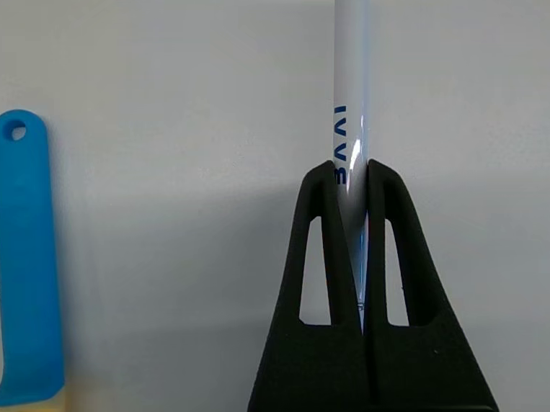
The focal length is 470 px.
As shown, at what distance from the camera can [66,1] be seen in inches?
8.07

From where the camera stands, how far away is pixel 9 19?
20.3 cm

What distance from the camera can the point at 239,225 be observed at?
0.685 feet

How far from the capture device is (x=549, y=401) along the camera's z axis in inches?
8.67

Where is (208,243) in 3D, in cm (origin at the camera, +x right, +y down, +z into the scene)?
(-2.9, 1.6, 20.7)

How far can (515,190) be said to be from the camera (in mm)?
223

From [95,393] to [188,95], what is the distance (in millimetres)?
133

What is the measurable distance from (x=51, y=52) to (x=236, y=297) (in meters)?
0.13

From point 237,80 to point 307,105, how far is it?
0.110 ft

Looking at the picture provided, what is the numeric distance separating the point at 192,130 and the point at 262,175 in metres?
0.04

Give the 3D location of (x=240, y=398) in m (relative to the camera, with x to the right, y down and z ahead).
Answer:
(-0.015, 0.084, 0.205)

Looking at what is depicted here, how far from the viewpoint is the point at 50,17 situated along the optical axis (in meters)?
0.20

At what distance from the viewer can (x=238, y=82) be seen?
211 mm

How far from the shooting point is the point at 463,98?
0.22m
